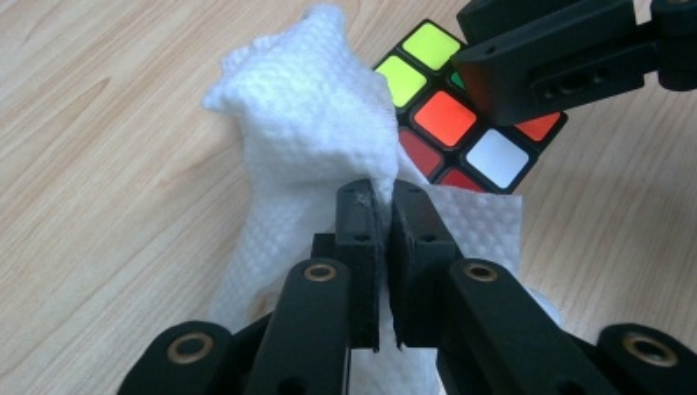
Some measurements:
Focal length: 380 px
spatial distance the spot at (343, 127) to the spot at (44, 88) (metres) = 0.166
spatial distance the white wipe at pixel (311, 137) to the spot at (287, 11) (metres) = 0.140
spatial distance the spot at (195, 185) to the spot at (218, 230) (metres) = 0.023
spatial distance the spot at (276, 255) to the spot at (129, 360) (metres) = 0.082
